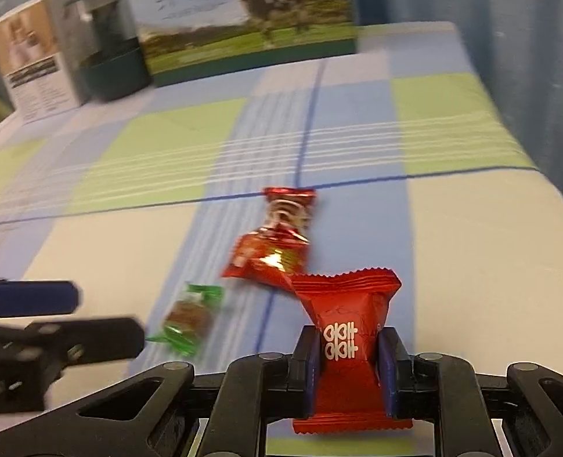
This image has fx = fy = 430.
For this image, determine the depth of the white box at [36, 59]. 21.7 in
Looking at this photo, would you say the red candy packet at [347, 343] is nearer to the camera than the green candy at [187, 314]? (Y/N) Y
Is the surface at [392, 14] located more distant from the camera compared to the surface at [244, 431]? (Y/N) Y
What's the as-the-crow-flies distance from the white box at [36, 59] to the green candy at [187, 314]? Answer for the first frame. 21.8 in
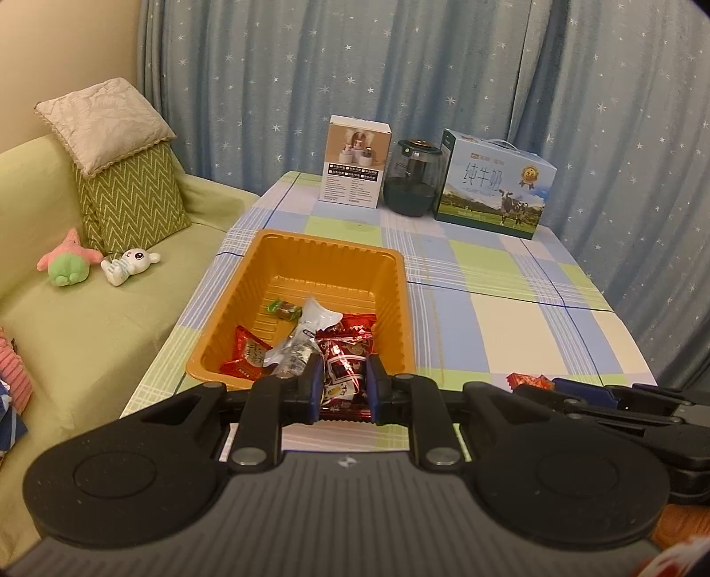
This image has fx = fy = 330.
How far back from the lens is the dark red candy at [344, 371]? 5.9 in
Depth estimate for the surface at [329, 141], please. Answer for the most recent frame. 26.2 in
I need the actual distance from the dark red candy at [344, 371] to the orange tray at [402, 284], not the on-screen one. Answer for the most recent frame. 11.4 in
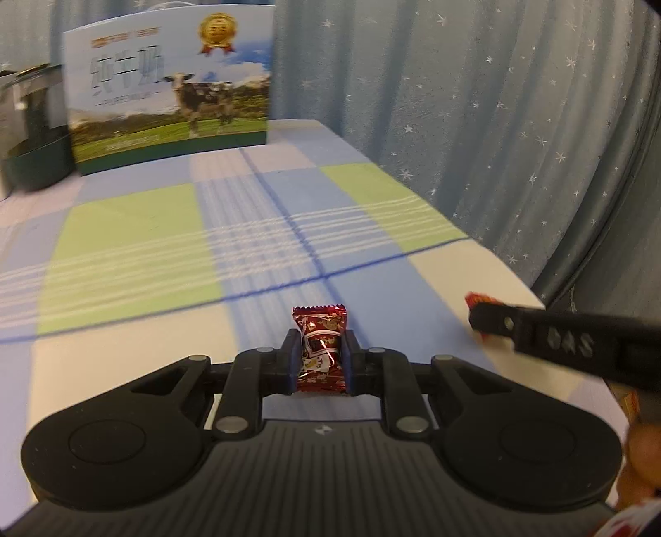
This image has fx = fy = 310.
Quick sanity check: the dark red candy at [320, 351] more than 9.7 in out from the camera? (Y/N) N
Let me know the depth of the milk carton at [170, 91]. 12.0 in
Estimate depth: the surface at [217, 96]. 13.3 in
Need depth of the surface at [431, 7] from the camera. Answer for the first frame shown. 22.7 in
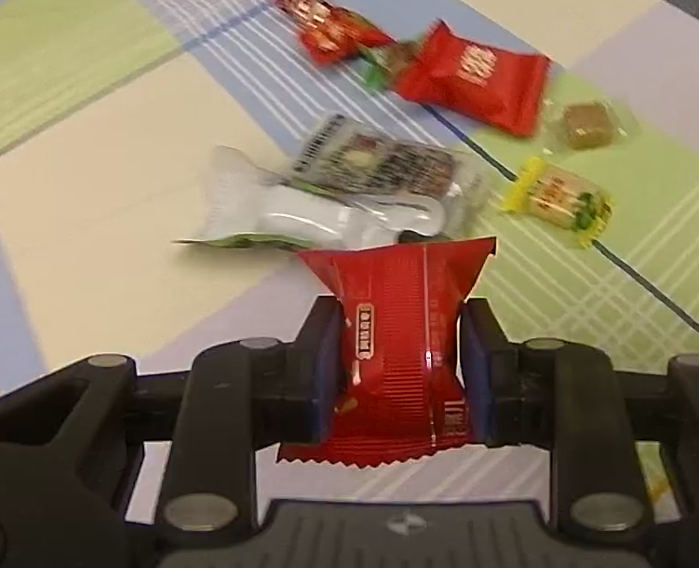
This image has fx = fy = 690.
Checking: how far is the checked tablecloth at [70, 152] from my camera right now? 13.9 in
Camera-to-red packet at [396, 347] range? 5.7 in
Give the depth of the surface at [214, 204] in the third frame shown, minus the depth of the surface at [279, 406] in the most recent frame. 6.9 in
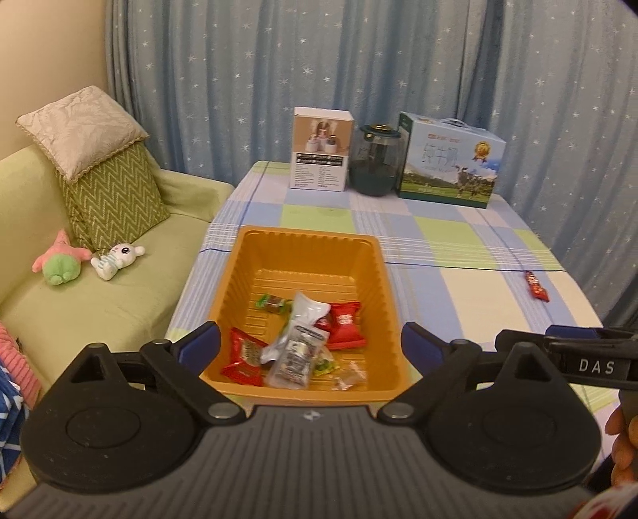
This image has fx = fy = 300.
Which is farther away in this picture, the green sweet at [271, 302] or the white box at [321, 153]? the white box
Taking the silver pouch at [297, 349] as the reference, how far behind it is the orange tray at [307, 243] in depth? 5.3 in
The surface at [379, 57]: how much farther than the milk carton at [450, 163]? 4.3 in
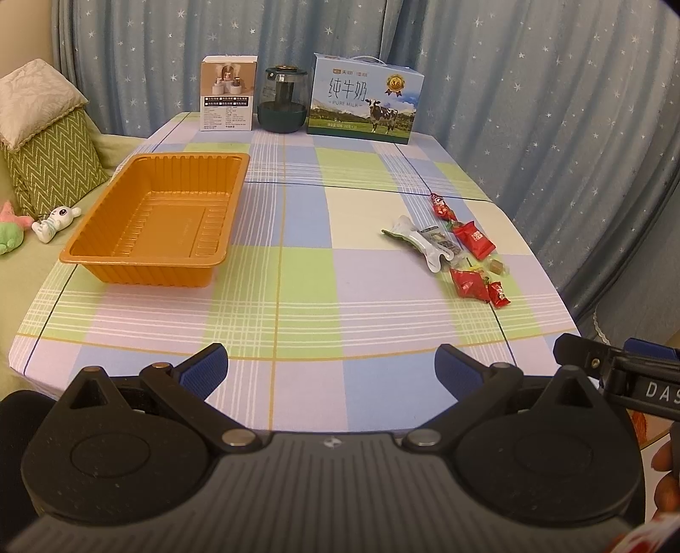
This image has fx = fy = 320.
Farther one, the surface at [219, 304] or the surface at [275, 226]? the surface at [275, 226]
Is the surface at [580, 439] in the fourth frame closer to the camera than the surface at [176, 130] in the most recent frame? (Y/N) Y
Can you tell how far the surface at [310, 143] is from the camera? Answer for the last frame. 27.8 in
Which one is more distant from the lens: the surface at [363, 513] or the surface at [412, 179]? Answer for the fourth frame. the surface at [412, 179]
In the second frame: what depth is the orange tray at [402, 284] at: 16.8 in
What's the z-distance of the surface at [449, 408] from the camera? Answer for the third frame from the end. 5.4 in
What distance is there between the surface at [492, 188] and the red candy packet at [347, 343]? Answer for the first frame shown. 6.8 in
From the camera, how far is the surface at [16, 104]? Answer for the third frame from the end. 15.1 in
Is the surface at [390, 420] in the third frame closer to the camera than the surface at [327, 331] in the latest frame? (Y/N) Y
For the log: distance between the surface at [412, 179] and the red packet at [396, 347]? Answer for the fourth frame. 6.1 in
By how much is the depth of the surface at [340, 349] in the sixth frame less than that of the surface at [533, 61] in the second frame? 11.9 in
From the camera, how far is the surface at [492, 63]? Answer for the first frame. 23.0 in
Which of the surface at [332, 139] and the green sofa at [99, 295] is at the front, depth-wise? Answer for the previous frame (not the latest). the surface at [332, 139]
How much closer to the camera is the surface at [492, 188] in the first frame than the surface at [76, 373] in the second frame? 13.8 in
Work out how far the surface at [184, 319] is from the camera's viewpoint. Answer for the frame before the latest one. 15.0 in
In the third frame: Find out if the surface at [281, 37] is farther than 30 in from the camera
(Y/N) N
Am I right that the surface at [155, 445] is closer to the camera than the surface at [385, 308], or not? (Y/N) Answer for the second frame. Y
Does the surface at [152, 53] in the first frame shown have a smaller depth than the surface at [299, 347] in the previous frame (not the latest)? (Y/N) N
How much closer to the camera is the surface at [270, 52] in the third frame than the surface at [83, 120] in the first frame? 8.4 in
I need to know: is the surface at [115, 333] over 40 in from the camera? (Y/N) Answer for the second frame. N
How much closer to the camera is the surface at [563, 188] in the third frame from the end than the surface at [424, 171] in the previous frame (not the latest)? 15.7 in
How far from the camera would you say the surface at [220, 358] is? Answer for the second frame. 12.5 in
